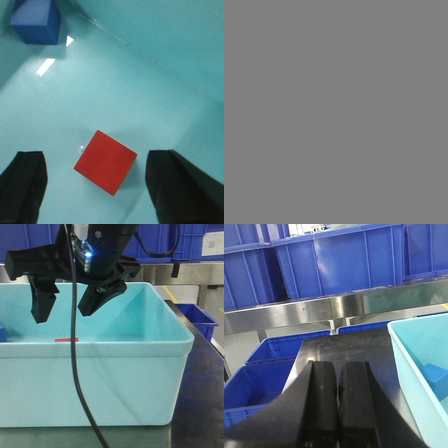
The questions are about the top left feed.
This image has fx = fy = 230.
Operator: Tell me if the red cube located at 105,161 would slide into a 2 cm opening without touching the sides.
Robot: no
